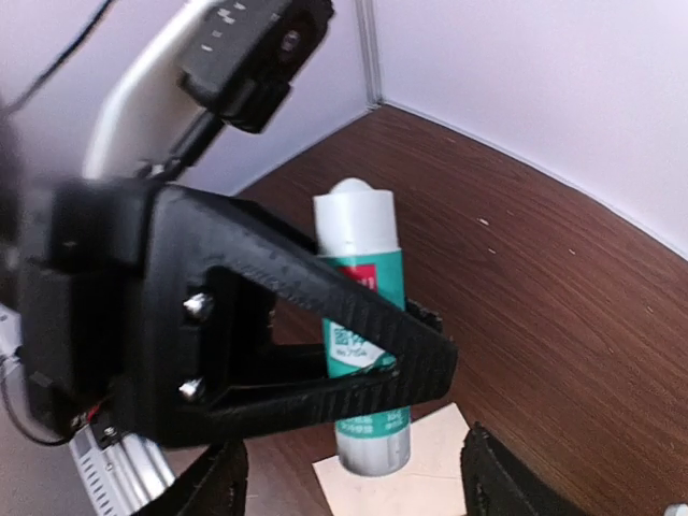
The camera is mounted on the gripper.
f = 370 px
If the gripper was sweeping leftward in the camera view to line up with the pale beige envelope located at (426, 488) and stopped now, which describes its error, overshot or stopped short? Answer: Overshot
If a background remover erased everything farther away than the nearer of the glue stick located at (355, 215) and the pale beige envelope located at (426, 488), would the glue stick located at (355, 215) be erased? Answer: No
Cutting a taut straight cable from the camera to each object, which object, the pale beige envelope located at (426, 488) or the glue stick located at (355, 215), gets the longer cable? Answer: The pale beige envelope
